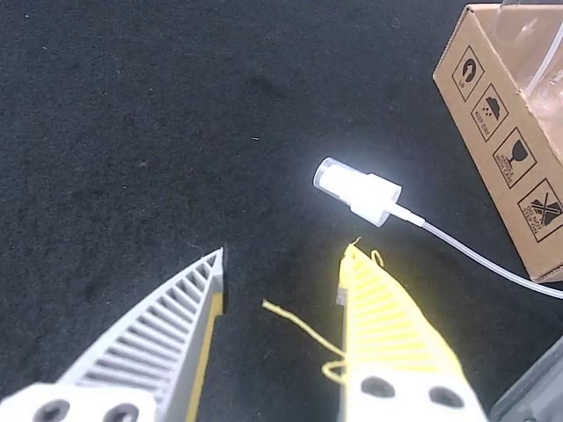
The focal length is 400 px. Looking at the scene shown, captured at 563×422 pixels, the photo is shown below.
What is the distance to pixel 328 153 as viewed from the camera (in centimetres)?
23.8

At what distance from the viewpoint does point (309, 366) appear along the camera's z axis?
0.18m

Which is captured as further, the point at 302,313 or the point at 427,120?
the point at 427,120

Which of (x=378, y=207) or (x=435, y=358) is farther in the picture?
(x=378, y=207)

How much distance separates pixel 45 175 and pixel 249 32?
17.1 cm

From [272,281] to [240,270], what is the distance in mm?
17

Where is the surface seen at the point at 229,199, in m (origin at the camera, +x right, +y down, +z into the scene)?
(-0.023, -0.003, 0.218)

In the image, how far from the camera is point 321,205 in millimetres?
219

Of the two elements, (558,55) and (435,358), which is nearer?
(435,358)

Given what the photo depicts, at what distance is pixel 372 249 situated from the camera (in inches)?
8.12

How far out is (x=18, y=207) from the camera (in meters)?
0.21

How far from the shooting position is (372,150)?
0.24 meters

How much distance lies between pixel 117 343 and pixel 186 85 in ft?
0.67

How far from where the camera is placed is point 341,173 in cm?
21.6

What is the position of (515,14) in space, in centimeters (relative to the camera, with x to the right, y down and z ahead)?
(13.5, -10.6, 22.1)

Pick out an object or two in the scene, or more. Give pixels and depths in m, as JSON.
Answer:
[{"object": "box", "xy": [515, 132], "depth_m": 0.202}]

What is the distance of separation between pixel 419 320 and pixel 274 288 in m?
0.10

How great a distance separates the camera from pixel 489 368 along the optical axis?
0.588ft
